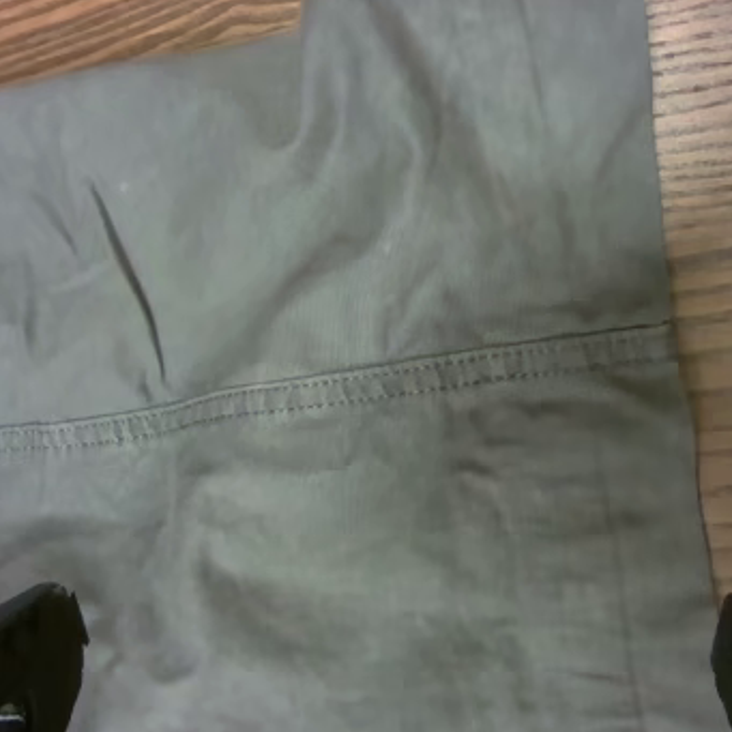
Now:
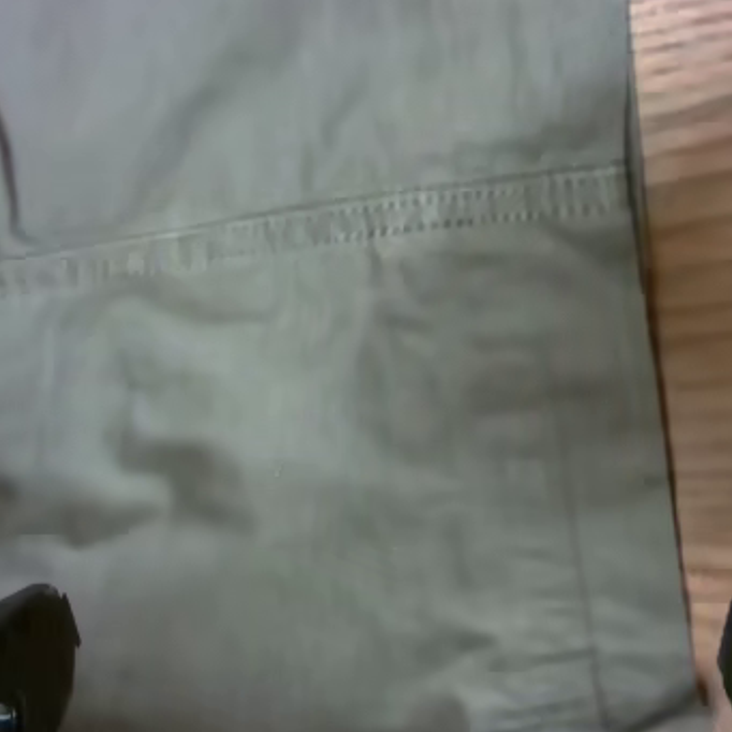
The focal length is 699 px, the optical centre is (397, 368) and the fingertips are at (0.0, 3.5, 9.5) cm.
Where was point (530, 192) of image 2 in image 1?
[588, 348]
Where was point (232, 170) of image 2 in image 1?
[319, 333]
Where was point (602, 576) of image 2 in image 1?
[656, 696]
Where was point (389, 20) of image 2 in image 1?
[460, 207]
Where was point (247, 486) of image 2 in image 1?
[319, 619]
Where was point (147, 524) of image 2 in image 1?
[225, 656]
